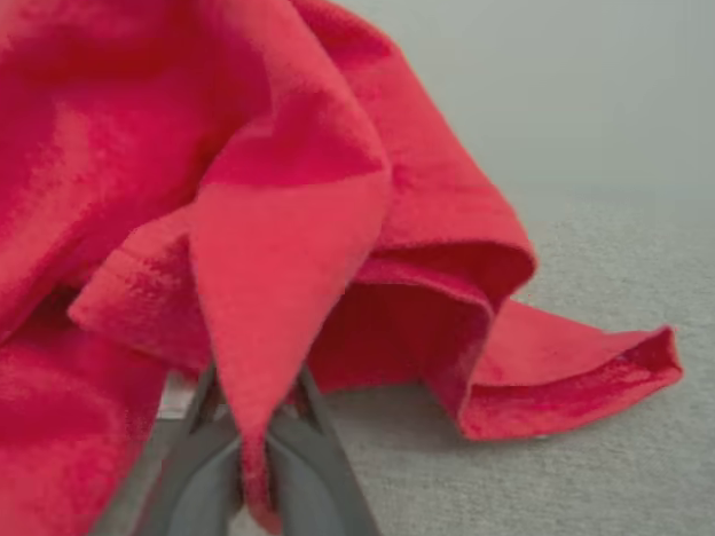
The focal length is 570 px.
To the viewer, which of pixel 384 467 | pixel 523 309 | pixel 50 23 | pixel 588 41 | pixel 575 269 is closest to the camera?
pixel 50 23

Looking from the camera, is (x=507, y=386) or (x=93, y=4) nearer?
(x=93, y=4)

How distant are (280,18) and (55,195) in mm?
67

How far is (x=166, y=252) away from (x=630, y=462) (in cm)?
15.6

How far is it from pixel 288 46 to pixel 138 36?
41 millimetres

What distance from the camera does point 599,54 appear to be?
1.829 ft

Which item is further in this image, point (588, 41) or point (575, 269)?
point (588, 41)

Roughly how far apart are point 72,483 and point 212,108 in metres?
0.098

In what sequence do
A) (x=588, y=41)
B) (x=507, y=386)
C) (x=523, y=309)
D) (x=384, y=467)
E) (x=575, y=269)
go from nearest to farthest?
(x=384, y=467) < (x=507, y=386) < (x=523, y=309) < (x=575, y=269) < (x=588, y=41)

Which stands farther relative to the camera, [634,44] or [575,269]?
[634,44]

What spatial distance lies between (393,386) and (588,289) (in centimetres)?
10.6

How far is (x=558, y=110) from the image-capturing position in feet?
1.931

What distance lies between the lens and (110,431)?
12.9 centimetres

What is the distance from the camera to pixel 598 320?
23.8 cm

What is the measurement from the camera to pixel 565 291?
249 mm

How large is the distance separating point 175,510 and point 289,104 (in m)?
0.083

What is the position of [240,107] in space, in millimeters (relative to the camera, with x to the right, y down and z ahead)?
(-28, -38, 133)

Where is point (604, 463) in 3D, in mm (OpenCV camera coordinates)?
(73, 59, 185)

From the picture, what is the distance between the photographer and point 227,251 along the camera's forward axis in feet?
0.339

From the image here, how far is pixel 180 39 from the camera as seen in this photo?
13.5 cm

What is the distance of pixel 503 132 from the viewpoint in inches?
23.73

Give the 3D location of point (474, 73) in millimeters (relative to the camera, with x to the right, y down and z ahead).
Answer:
(104, -178, 566)

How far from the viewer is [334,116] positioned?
0.382 feet
